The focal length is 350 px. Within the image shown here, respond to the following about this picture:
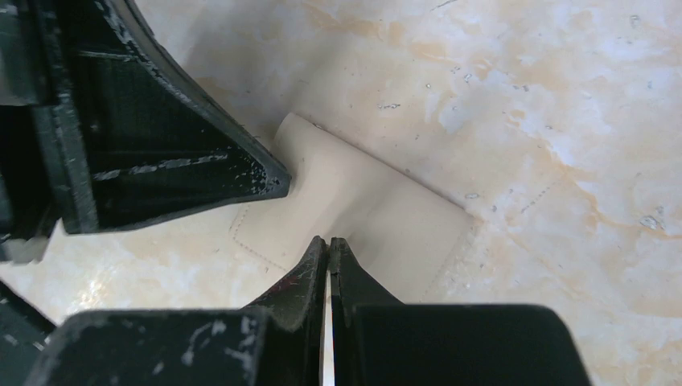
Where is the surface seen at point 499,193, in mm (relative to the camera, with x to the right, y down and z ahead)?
(80, -1, 175)

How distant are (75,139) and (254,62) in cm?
10.1

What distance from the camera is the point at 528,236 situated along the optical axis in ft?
0.578

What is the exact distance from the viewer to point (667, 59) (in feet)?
0.524

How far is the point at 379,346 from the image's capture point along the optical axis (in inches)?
1.28

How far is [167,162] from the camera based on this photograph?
5.02 inches

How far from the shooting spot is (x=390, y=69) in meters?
0.174

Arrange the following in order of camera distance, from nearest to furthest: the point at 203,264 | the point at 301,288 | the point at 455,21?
1. the point at 301,288
2. the point at 455,21
3. the point at 203,264

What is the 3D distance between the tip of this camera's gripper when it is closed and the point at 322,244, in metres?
0.018

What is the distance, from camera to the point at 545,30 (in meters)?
0.164

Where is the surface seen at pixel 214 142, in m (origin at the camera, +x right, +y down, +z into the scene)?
(-0.050, -0.021, 0.137)

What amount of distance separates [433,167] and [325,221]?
6.2cm

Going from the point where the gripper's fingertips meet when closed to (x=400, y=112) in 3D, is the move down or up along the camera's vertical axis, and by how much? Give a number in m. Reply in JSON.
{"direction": "up", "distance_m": 0.062}

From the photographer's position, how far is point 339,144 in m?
0.180

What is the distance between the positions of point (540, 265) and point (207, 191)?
166mm

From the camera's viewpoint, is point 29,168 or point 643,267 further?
point 643,267

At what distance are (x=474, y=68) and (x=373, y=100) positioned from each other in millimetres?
52

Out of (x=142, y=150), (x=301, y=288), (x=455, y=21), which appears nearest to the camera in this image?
(x=301, y=288)

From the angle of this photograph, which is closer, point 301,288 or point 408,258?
point 301,288

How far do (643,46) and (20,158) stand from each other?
0.250 metres

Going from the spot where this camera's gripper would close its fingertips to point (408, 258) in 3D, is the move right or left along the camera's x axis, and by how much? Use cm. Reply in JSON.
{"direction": "right", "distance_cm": 3.9}

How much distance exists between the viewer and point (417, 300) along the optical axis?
18.4 centimetres

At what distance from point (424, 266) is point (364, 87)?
0.320 feet

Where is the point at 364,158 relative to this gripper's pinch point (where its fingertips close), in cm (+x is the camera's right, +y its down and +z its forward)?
(1.6, -4.0, 3.0)

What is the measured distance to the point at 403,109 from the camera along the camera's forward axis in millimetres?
176

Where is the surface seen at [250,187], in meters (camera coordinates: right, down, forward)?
(-0.041, -0.003, 0.156)

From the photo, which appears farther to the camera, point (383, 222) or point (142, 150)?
point (383, 222)
